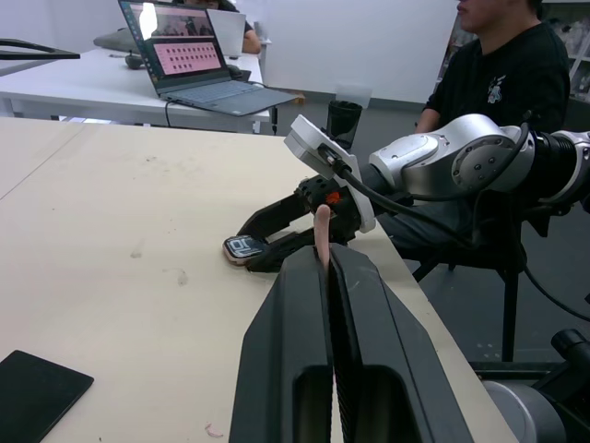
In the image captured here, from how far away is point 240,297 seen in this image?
0.28m

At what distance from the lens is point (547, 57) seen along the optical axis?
2.809ft

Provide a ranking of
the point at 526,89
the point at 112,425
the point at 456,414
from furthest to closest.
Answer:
the point at 526,89 > the point at 112,425 > the point at 456,414

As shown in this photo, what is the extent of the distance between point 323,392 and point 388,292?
0.96 inches

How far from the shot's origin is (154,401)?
20.4 cm

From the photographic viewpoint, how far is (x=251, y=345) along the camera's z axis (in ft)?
0.22

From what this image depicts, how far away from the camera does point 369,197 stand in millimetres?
267

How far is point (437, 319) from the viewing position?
292mm

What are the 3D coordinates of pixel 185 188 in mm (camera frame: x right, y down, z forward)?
(-132, -41, 440)

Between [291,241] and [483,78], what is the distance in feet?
2.87

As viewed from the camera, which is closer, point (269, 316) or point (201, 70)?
point (269, 316)

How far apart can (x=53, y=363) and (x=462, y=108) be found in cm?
102.6

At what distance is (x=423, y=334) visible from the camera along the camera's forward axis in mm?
67

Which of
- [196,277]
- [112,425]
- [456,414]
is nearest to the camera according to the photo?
[456,414]

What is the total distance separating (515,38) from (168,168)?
3.002 feet

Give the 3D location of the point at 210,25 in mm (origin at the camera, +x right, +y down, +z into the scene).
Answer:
(-239, -557, 1021)

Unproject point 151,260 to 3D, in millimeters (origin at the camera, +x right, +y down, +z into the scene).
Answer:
(-123, 33, 312)

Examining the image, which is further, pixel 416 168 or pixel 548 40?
pixel 548 40

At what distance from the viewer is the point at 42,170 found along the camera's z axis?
440 mm

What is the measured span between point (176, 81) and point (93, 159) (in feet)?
1.63

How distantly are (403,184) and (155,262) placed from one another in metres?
0.23

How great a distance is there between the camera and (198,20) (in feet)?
3.24

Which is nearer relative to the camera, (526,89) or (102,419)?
(102,419)
